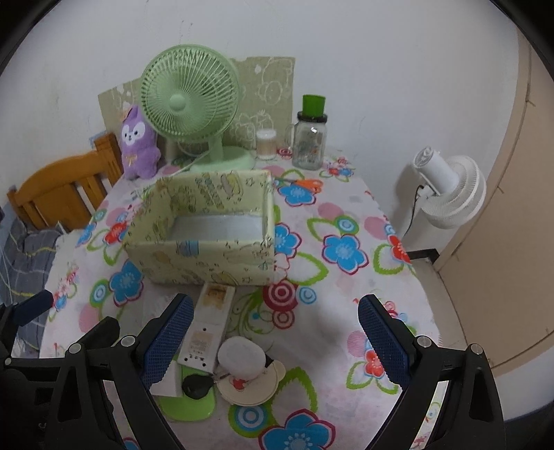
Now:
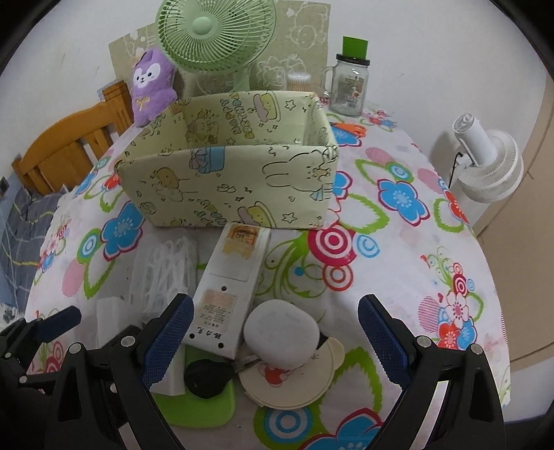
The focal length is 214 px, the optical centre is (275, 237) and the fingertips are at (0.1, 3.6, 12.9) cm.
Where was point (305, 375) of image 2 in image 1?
[259, 384]
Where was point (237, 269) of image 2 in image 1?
[213, 316]
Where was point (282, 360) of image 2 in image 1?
[241, 373]
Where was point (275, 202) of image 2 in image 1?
[235, 271]
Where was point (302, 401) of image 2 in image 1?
[257, 401]
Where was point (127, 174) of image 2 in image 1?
[133, 252]
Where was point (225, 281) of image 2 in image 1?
[205, 324]
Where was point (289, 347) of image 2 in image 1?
[246, 366]
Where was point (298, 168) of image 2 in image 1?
[246, 253]
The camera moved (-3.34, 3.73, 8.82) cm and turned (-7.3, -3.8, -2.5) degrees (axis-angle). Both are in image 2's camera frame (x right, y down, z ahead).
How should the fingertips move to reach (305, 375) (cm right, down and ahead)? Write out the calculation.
Same point in image 1: (259, 384)
Lens distortion: too large to triangulate
Depth by eye ≈ 13.3 cm
Right of the camera ≈ 2.2 cm
Down from the camera ≈ 10.2 cm
Offset = (right, down, depth) - fingertips = (2.2, 10.2, 13.3) - (0.1, 3.6, 12.9) = (2.1, 6.6, 0.4) cm
If I closed now, would that point be between the fingertips? no
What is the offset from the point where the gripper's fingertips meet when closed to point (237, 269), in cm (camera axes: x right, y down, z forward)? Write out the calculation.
Same point in image 1: (213, 316)
Lens distortion: too large to triangulate
Depth by eye ≈ 17.1 cm
Right of the camera ≈ -3.1 cm
Down from the camera ≈ 2.7 cm
Offset = (right, down, depth) - fingertips = (-3.1, 2.7, 17.1) - (0.1, 3.6, 12.9) = (-3.2, -0.9, 4.2) cm
If I closed now, would that point be between the fingertips? no
